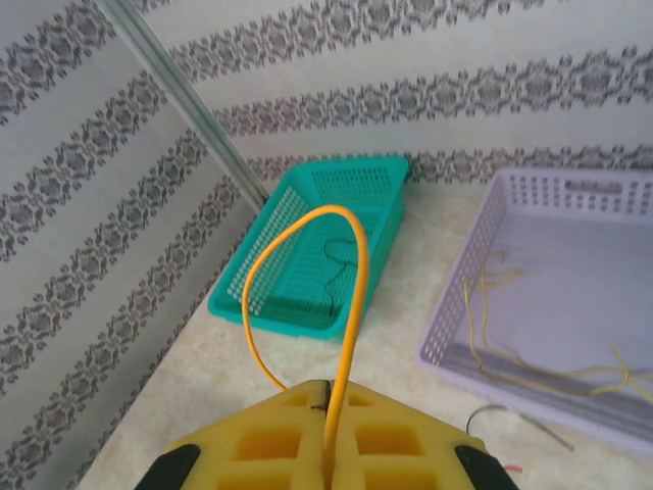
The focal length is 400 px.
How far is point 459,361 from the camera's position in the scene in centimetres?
53.0

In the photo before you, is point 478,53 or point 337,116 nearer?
point 478,53

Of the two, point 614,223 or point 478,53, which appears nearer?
point 478,53

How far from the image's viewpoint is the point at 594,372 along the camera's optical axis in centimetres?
45.7

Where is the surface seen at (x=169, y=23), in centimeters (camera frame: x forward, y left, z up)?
(69.1, 27.3, 39.2)

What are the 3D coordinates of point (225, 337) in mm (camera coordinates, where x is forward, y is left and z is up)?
(742, 186, -163)

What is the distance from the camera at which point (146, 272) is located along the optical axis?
800mm

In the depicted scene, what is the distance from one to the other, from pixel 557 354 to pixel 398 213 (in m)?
0.325

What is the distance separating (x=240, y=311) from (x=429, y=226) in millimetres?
359

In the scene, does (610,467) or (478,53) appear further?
(478,53)

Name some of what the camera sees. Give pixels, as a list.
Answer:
- yellow wire (306, 219)
- green basket (258, 283)

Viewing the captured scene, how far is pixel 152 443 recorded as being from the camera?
65.9cm

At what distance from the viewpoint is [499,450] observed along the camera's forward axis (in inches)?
17.76

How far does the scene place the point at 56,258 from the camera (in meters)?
0.667

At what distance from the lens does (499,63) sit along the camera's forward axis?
0.500 meters

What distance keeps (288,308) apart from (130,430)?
0.348m

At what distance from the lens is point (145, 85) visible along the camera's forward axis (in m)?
0.752

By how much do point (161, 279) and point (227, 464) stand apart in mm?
836
